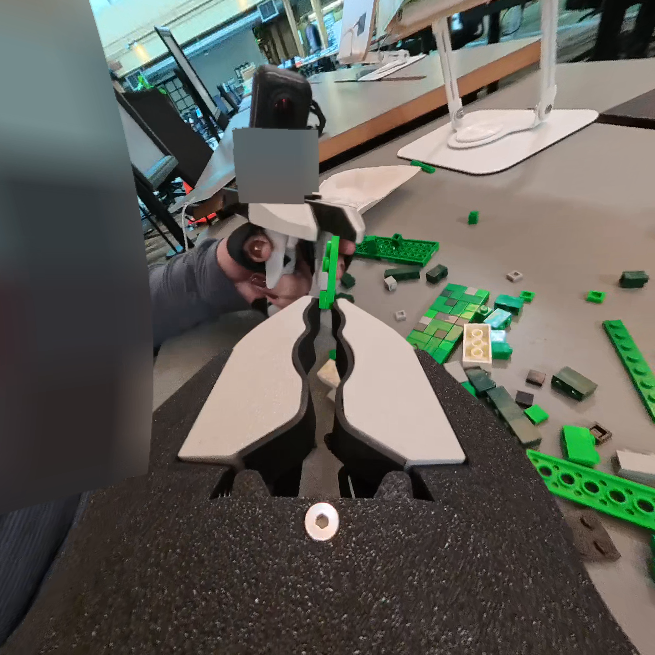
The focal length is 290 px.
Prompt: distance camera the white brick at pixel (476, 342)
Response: 18.8 cm

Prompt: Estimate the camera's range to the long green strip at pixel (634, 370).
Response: 15.2 cm

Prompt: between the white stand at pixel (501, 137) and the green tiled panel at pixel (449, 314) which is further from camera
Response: the white stand

